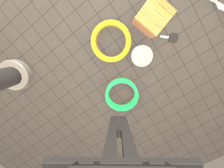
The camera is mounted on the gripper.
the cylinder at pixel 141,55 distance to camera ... 31.8 cm
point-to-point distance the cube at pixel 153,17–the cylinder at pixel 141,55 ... 9.0 cm
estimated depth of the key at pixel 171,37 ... 31.9 cm
